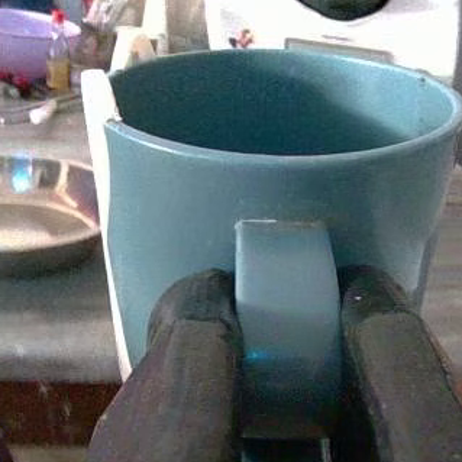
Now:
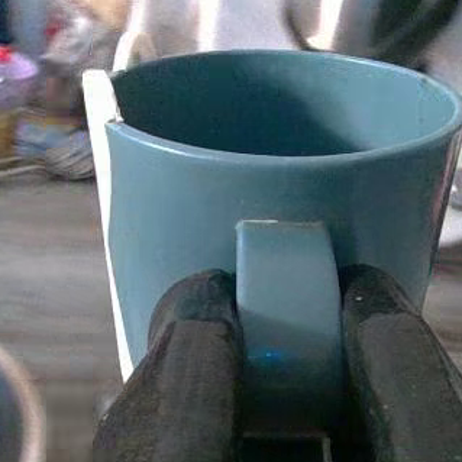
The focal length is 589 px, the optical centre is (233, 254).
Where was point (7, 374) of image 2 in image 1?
hidden
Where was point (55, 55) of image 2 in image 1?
[93, 18]
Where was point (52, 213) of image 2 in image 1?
hidden
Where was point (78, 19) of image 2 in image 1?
out of view
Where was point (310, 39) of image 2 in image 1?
out of view
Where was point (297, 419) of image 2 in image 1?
on the gripper
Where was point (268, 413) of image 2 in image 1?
on the gripper
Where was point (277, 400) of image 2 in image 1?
on the gripper
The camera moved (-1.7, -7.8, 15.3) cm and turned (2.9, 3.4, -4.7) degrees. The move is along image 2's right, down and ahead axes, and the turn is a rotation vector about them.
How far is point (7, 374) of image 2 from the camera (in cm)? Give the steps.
In image 1: hidden, so can't triangulate
Estimated depth ≈ 20.9 cm
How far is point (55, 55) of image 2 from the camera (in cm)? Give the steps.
In image 1: (93, 18)
Lens distortion: small
Without the rotation = (93, 18) rotated by (-2.9, -3.4, 4.7) degrees = (77, 37)
Disparity in x = 77 − 55 = 22 px
Pixels from centre = 77 − 233 = -156 px
Depth = (focal length × move right − pixels from centre × move ahead) ÷ disparity = (589 × (-1.7) − (-156) × 15.3) ÷ 22 = (-1001.3 − (-2386.8)) ÷ 22 = 1385.5 ÷ 22 = 63.0 cm
